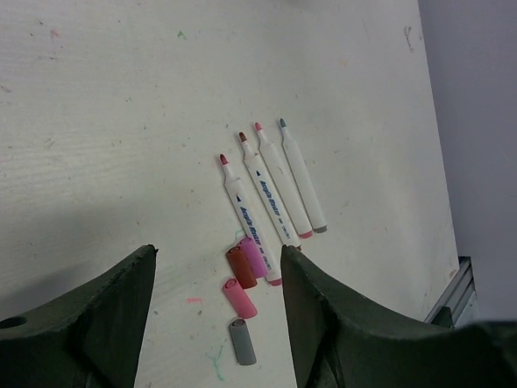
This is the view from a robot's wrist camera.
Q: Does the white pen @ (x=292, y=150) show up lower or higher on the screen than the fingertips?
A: higher
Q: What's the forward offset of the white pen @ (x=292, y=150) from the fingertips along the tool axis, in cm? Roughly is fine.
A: 15
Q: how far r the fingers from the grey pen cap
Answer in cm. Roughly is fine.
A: 11
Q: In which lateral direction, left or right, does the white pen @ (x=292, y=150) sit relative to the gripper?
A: right
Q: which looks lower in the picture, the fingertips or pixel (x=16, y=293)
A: pixel (x=16, y=293)
